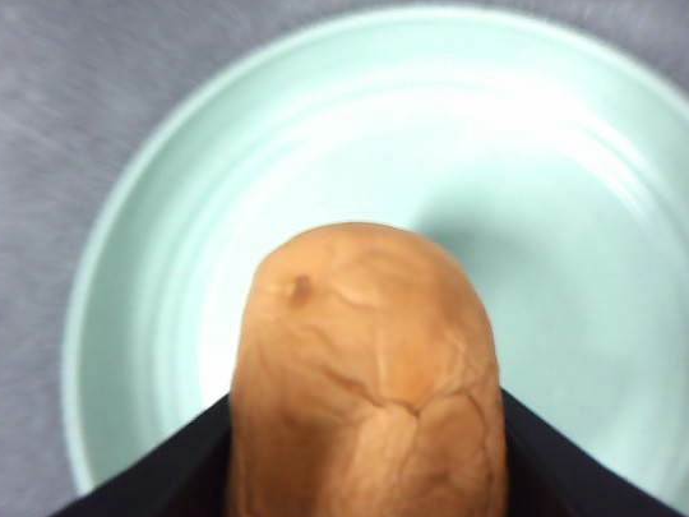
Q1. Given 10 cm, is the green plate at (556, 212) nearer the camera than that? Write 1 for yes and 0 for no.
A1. 0

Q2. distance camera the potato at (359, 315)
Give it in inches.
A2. Around 3.6 in.

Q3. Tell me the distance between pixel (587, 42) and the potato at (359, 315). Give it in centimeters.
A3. Around 11.8 cm.

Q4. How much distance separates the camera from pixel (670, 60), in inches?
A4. Around 7.1 in.

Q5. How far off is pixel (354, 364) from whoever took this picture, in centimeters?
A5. Around 8.9 cm.

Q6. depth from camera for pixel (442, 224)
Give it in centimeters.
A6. Around 17.7 cm.

